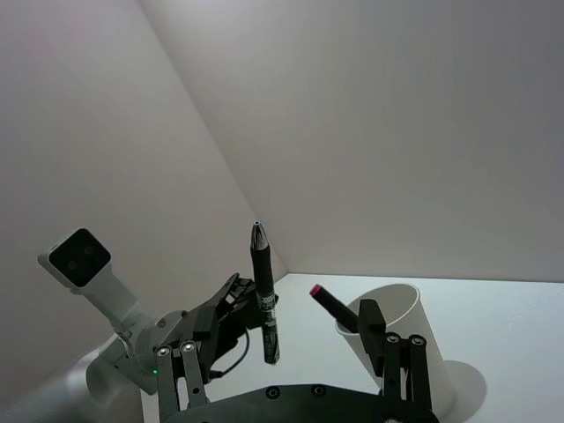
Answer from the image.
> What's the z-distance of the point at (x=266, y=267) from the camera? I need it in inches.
about 8.2 inches
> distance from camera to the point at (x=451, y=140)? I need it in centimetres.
about 44.2 centimetres
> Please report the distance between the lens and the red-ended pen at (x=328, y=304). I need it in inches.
about 14.1 inches
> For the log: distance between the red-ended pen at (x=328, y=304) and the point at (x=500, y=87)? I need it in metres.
about 0.295 metres
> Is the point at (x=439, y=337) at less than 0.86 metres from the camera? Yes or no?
yes
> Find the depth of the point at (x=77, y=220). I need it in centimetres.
about 84.7 centimetres
